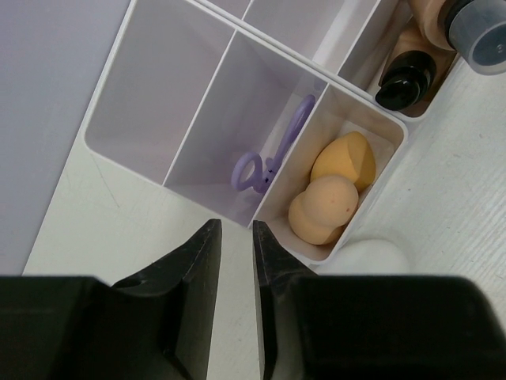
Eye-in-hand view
If the gripper moved left, as seen from its wrist camera, would that carry it toward the tan foundation bottle at column 417, row 66?
Answer:
no
Which of the gripper's sides, left or right, faces away from the tan foundation bottle at column 417, row 66 from the wrist camera's view?
Answer:
left
